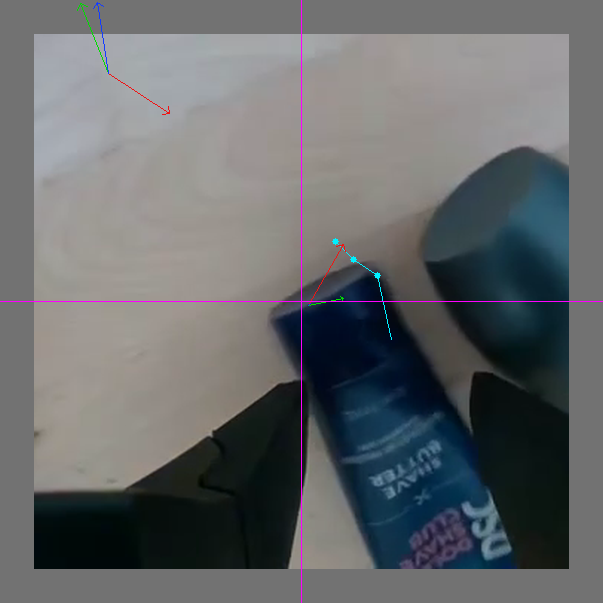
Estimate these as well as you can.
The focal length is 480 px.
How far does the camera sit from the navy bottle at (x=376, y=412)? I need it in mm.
111

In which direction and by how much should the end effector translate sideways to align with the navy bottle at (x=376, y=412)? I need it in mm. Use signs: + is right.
-2

